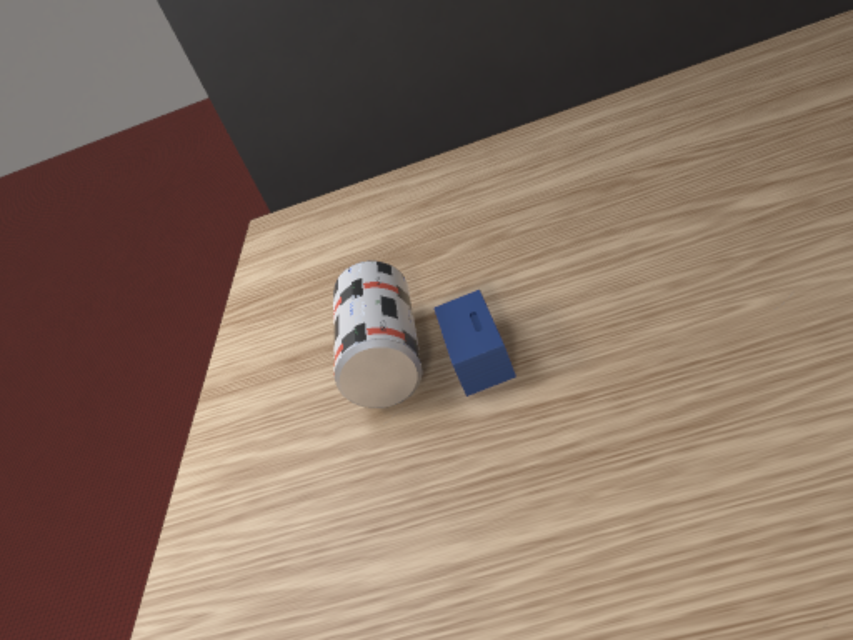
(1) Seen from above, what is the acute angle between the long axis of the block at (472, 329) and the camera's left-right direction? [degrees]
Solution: 80
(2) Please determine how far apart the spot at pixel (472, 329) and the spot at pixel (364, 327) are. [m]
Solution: 0.082
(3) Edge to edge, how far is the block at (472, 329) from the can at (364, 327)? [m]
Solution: 0.018
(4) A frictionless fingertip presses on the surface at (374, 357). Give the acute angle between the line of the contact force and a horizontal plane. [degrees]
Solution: 1
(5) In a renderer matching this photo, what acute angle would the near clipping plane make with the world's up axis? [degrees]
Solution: 34
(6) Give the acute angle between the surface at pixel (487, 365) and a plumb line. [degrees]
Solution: 0
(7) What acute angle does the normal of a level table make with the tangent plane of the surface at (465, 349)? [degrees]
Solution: 89
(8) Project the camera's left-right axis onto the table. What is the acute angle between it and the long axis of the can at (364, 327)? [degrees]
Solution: 84
